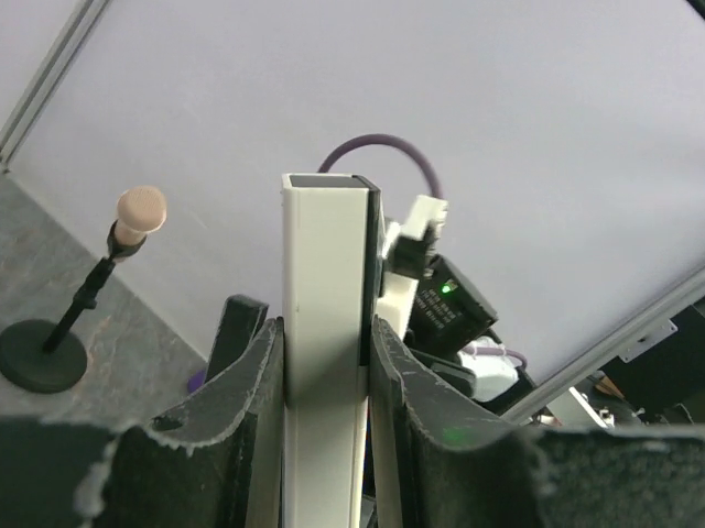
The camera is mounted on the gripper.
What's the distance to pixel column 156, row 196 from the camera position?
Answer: 47.8 cm, roughly.
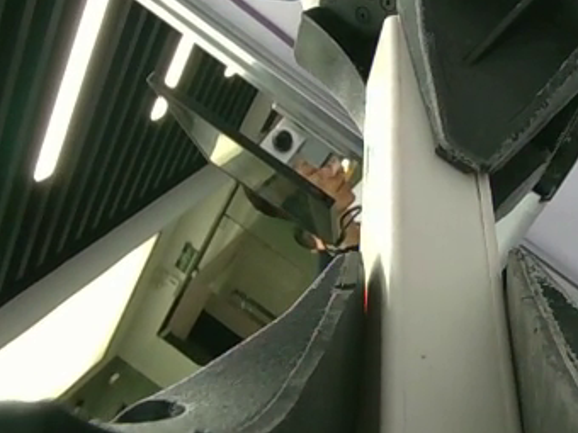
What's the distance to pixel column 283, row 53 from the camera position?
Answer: 81.9 cm, roughly.
